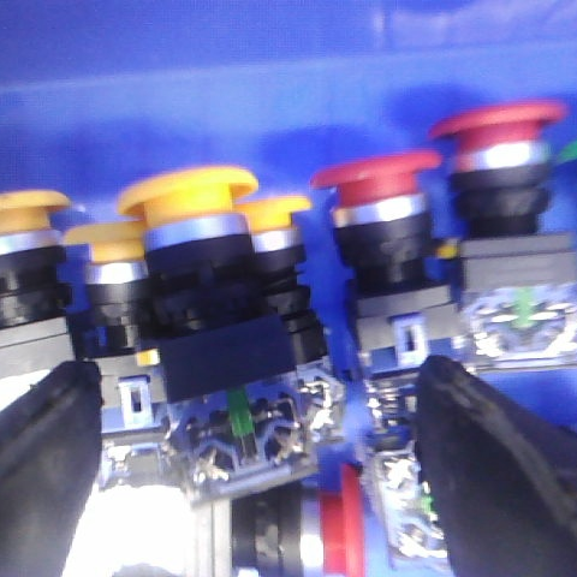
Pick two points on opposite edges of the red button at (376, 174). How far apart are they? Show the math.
Actual size: about 1.2 cm
Edge pixels: (373, 158), (381, 199)
Size in pixels = sqrt((381 - 373)^2 + (199 - 158)^2) = 42 px
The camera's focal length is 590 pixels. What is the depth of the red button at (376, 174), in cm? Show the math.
Depth = focal length * actual size / size in pixels = 590 * 1.2 / 42 = 16.9 cm
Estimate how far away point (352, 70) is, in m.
0.200
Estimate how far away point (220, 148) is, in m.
0.203
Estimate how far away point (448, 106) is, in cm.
19.8
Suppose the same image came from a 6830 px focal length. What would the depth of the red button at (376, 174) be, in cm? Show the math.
Depth = focal length * actual size / size in pixels = 6830 * 1.2 / 42 = 195.1 cm
